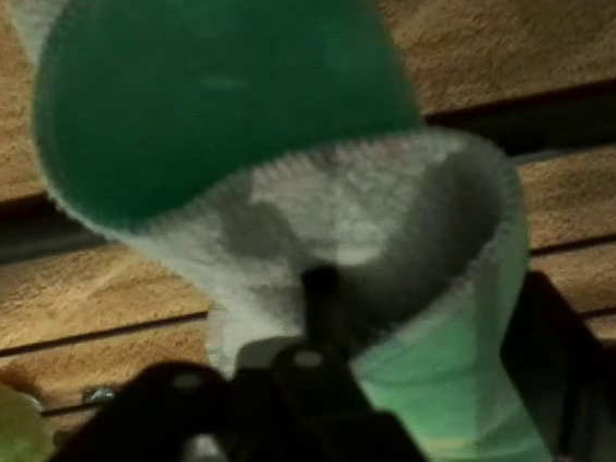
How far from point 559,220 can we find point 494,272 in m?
0.267

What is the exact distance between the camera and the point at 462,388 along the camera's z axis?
0.159 m

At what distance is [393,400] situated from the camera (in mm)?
157

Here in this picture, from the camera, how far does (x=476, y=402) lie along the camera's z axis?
16.3 cm

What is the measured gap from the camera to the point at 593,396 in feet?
0.422

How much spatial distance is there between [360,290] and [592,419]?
1.88 inches

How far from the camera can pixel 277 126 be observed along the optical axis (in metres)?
0.147

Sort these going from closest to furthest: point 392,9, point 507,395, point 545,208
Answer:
1. point 507,395
2. point 392,9
3. point 545,208

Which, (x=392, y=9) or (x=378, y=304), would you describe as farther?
(x=392, y=9)

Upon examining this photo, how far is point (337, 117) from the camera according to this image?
14.8 centimetres

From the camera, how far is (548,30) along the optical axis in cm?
31.7

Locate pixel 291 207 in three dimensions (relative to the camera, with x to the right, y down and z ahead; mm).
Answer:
(-3, -4, 146)

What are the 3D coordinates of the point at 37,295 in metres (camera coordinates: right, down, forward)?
(-0.122, 0.029, 0.357)

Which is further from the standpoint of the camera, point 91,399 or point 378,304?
point 91,399

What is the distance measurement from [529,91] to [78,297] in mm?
216

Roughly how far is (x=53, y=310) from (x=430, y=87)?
197mm

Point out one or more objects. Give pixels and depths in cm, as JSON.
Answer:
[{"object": "green cloth", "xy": [227, 58], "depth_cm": 14.5}]

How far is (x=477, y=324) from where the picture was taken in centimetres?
14.8
